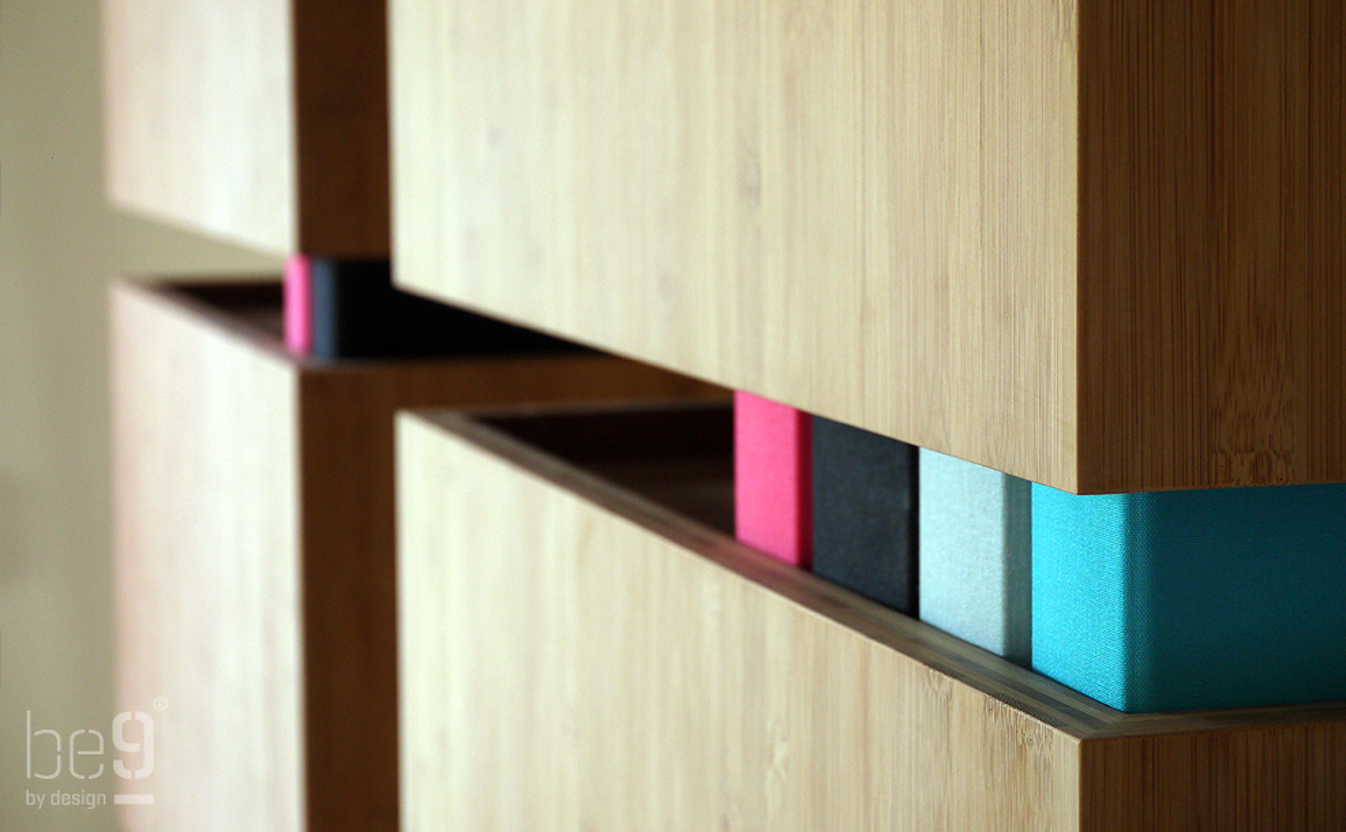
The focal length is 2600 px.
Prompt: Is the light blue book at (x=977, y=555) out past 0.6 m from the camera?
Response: yes

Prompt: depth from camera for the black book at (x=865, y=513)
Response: 1.14 m

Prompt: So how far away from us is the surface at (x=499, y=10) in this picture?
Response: 1.43 m

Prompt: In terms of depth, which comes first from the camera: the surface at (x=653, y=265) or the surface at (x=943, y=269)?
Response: the surface at (x=943, y=269)

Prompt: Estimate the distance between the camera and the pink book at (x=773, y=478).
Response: 1.23 m

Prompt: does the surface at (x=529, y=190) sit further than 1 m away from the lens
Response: yes

